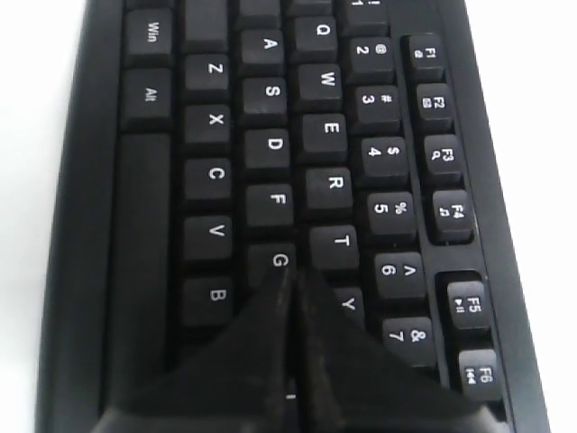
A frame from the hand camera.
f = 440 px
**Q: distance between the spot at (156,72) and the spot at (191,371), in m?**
0.112

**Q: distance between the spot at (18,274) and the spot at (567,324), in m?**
0.186

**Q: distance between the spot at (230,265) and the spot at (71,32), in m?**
0.113

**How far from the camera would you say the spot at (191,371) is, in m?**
0.066

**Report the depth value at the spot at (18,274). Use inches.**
5.8

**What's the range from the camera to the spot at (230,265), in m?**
0.134

